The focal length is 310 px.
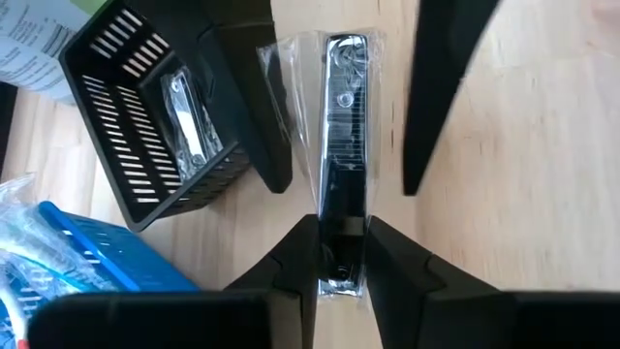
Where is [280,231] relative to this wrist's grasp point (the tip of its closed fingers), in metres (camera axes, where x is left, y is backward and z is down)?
(0.030, -0.085, 0.014)

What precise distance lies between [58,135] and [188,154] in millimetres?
164

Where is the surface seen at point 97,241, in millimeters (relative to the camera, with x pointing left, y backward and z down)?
(122, -177, 36)

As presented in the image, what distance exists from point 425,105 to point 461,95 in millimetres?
117

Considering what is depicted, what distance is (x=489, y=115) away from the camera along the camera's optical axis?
0.166 metres

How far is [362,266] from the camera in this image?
3.86 inches

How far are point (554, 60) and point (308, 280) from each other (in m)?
0.175

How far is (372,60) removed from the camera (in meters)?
0.091

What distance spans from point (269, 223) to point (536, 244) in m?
0.143

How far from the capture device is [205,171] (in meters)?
0.159

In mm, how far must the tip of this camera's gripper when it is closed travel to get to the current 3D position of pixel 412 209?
75

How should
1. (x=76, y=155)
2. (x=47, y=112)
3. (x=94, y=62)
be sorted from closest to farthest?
(x=94, y=62) < (x=76, y=155) < (x=47, y=112)

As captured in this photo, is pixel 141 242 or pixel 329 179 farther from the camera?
pixel 141 242

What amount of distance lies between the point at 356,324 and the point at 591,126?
0.504 feet

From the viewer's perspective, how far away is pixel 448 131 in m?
0.172

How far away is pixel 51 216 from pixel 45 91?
13.9cm

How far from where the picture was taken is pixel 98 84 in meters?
0.223

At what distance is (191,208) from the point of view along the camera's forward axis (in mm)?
190

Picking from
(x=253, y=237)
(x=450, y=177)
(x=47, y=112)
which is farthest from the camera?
(x=47, y=112)

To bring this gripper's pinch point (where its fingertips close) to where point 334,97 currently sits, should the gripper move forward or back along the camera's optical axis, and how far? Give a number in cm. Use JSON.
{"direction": "back", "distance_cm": 1.7}

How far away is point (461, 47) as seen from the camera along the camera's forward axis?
0.065 meters

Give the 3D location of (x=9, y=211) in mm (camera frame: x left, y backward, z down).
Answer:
(171, -175, 19)

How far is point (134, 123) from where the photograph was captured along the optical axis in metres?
0.223

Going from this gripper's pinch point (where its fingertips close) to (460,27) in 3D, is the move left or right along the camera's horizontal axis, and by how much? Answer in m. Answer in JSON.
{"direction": "right", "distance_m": 0.020}

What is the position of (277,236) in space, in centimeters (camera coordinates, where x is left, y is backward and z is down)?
(2.2, -19.5, 3.6)

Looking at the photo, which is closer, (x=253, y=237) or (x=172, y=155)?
(x=253, y=237)

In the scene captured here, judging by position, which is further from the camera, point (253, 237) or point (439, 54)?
point (253, 237)
